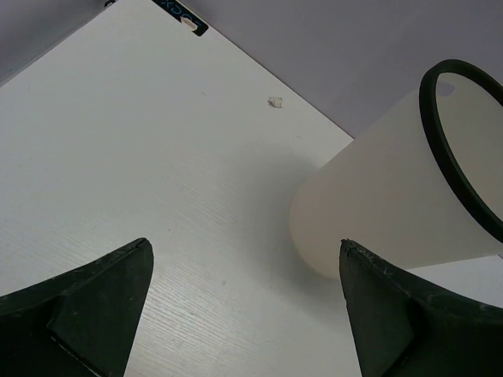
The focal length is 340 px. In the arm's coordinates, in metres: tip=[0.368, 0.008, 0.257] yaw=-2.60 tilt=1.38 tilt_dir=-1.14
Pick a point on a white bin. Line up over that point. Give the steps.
White bin: at (384, 196)
Spot straight below the gripper: (135, 318)
Gap right in the picture ≈ 0.167 m
Gap up in the picture ≈ 0.094 m
Picture right, in the arm's axes = (cos(yaw), sin(yaw)) = (cos(-2.60), sin(-2.60)) = (-0.857, -0.516)
Picture up, in the arm's axes = (-sin(yaw), cos(yaw)) = (0.516, -0.857)
Move = gap right · picture right + gap up · picture up = 0.167 · (-0.857, -0.516) + 0.094 · (0.516, -0.857) = (-0.095, -0.167) m
Target = tip + move = (0.368, 0.008) + (-0.095, -0.167) = (0.273, -0.159) m
Length of the move = √((-0.095)² + (-0.167)²) = 0.192 m
Lined up to begin with (within 0.02 m)? 0.192 ≥ 0.02, so no
